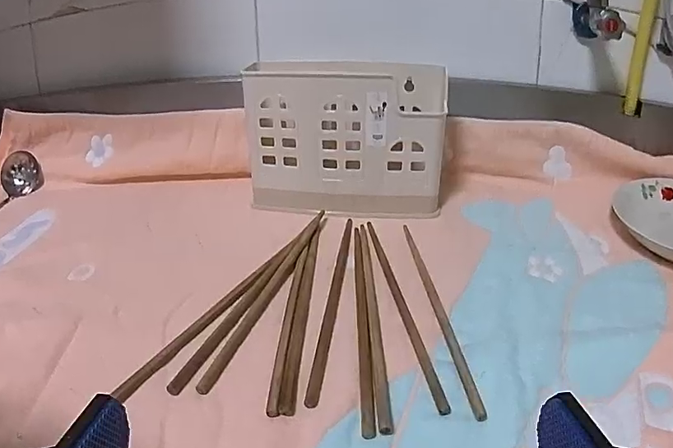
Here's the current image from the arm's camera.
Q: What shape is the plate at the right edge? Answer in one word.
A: Round
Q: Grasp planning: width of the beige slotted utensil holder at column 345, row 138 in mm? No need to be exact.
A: 190
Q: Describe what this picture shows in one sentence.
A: Several wooden chopsticks lie fanned out on a pink and blue patterned cloth in front of a beige plastic utensil holder, with part of a plate on the right and a metal ladle or spoon on the left.
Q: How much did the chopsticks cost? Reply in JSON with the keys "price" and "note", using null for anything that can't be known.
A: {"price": null, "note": "The price can't be told from the photo."}
